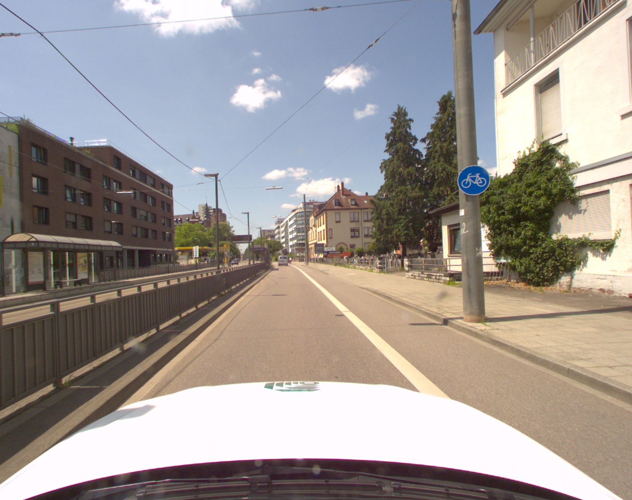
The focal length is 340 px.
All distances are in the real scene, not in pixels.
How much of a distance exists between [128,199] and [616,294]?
2096 inches

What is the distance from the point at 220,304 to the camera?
989cm

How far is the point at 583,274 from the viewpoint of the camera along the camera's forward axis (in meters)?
10.2

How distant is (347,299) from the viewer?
12012 millimetres

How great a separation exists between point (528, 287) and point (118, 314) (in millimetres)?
12483

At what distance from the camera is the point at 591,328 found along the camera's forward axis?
6142mm

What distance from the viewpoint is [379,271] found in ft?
80.2

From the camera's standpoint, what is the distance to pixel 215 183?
1287 centimetres

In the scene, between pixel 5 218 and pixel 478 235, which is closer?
pixel 478 235

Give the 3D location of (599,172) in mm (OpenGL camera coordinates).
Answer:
(7393, 2008, -9625)

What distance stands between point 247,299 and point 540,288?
965 centimetres

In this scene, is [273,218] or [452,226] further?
[273,218]

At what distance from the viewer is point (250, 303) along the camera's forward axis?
10695 millimetres

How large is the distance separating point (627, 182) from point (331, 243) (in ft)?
209

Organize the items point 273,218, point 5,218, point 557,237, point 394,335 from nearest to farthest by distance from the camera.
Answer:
point 394,335 → point 557,237 → point 5,218 → point 273,218

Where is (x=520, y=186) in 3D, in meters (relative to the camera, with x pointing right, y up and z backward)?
(6.81, 2.11, -12.06)

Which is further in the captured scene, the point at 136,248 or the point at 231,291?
the point at 136,248

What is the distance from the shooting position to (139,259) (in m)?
54.9

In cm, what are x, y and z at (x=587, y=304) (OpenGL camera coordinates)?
(632, -128, -853)

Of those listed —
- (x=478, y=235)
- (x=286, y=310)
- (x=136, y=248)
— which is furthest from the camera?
(x=136, y=248)

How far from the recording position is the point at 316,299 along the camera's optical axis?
11.9m

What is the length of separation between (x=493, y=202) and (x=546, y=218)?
1.87 m

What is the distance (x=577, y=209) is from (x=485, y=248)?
15.2 feet
